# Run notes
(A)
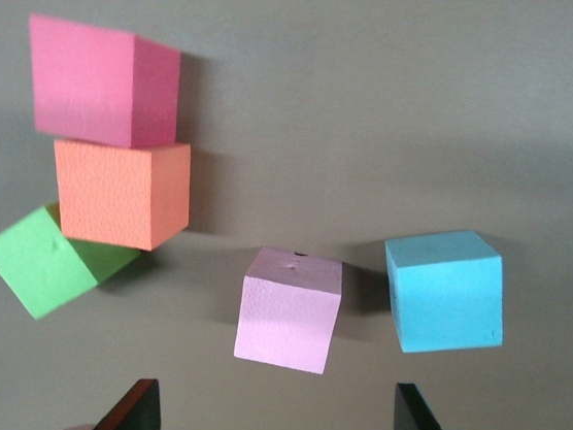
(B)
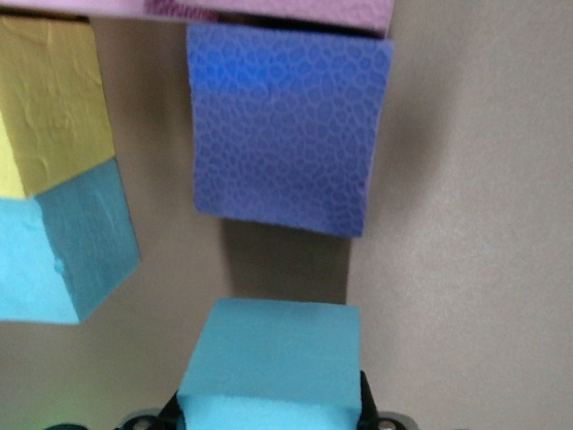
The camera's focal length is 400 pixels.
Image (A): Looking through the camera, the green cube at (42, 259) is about 26 cm away.
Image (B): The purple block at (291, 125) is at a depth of 12 cm.
